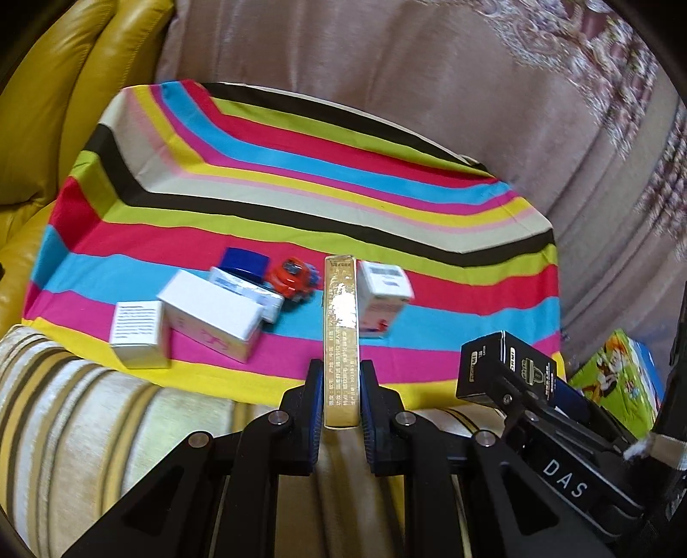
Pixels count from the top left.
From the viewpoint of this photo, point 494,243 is 0.460 m away.
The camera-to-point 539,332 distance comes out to 0.340 m.
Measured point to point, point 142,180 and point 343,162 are 0.424 m apart.
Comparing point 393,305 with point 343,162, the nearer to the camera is point 393,305.
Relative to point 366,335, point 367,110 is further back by 0.258 m.
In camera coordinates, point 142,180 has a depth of 0.296 m.
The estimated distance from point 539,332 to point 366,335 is 0.313 m.
